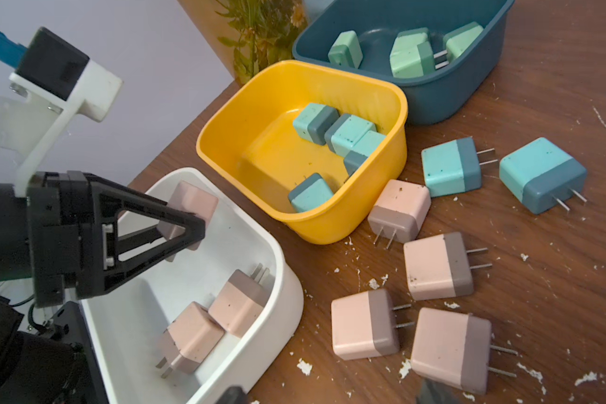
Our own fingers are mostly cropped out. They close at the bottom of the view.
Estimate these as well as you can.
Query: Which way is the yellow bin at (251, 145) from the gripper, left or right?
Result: left
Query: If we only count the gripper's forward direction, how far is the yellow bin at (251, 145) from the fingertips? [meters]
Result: 0.391
